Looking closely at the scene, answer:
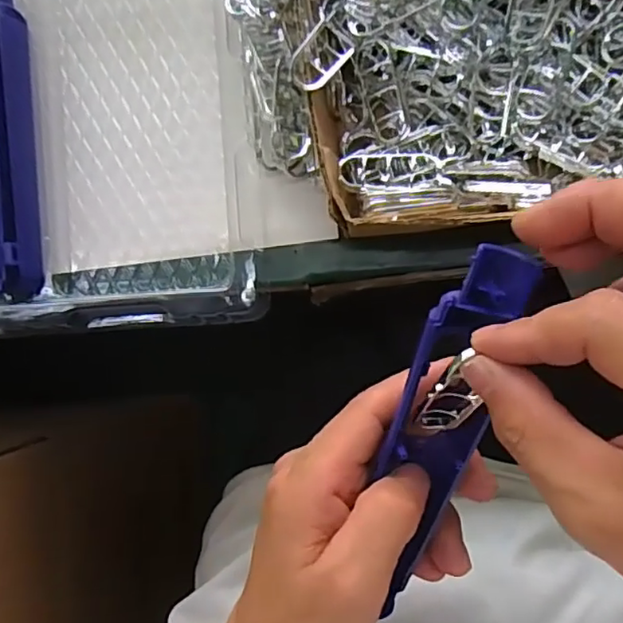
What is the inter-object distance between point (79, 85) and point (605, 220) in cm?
30.0

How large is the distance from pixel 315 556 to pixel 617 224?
159mm

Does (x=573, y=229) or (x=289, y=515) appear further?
(x=289, y=515)

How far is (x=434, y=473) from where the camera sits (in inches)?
10.18

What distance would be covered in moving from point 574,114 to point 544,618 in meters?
0.266

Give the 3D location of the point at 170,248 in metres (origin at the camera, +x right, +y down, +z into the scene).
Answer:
(-0.082, -0.035, 0.349)

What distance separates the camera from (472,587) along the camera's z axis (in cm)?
31.0

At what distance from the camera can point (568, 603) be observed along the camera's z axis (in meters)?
0.295

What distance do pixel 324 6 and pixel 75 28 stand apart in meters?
0.149

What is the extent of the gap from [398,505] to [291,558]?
0.156 feet

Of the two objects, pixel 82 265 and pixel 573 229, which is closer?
pixel 573 229

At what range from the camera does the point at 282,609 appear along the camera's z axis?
0.741 ft

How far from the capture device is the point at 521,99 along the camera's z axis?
313 mm

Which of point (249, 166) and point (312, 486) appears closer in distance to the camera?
point (312, 486)

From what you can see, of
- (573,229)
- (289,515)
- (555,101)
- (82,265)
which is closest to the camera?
(573,229)

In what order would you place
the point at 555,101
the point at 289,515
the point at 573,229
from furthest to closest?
the point at 555,101
the point at 289,515
the point at 573,229

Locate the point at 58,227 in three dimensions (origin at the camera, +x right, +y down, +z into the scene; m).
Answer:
(-0.147, -0.047, 0.351)

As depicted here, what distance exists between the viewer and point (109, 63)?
0.355 metres

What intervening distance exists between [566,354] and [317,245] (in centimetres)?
18.7

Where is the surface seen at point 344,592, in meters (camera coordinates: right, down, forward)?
(0.012, 0.105, 0.210)

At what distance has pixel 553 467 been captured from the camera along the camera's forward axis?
7.12 inches

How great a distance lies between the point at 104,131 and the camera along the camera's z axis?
1.159ft

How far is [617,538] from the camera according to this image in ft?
0.557
